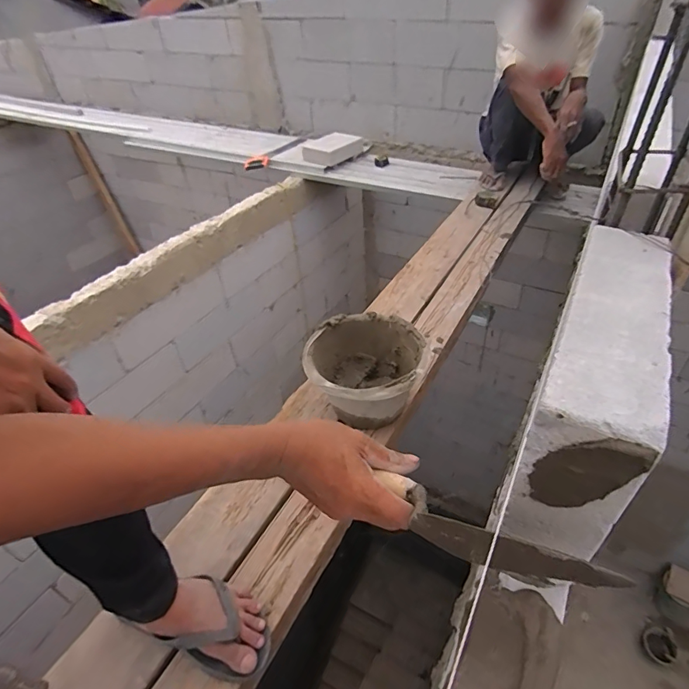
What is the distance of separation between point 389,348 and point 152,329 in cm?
128.5

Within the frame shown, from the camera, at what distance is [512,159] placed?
201.5cm

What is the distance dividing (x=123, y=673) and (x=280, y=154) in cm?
255.3

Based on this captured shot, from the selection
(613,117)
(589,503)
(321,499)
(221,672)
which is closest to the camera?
(589,503)

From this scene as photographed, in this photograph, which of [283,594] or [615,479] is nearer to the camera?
[615,479]

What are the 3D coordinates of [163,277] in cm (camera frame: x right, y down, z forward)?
(-74.8, -27.5, 191.7)

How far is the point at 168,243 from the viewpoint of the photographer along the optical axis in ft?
6.333

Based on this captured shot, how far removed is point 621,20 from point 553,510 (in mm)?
2701

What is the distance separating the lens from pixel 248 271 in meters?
2.364

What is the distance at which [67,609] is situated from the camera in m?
1.783

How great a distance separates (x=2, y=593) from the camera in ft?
5.596

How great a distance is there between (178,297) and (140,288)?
0.205 meters

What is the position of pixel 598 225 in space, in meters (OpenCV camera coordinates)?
(0.273, -0.127, 0.475)

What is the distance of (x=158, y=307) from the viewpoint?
1956mm

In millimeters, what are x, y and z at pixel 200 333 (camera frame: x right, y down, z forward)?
(-682, -49, 2175)

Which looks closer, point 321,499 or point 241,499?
point 321,499

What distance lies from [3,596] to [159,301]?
49.79 inches

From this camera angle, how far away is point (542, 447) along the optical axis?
0.978ft

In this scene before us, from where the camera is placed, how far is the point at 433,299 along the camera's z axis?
138.4 centimetres

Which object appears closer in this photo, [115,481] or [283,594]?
[115,481]

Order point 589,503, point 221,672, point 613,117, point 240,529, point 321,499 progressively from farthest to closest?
point 613,117
point 240,529
point 221,672
point 321,499
point 589,503

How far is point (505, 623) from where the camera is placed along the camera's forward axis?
0.354 m

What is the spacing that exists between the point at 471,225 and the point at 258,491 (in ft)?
4.691
